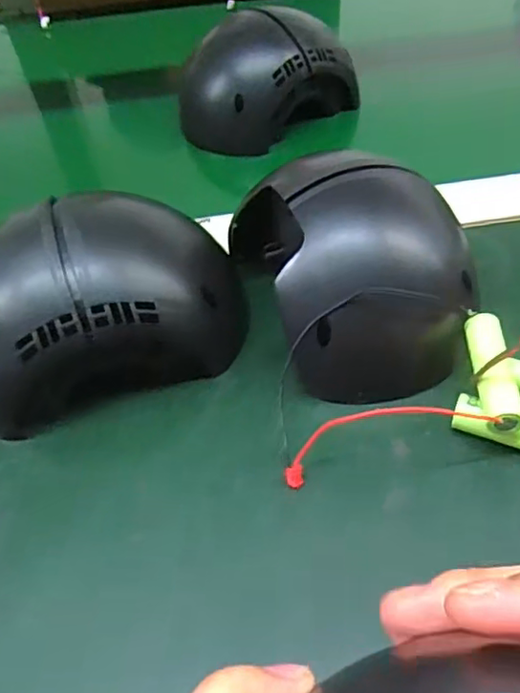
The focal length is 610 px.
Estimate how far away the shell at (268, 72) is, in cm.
41.8
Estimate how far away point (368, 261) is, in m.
0.24
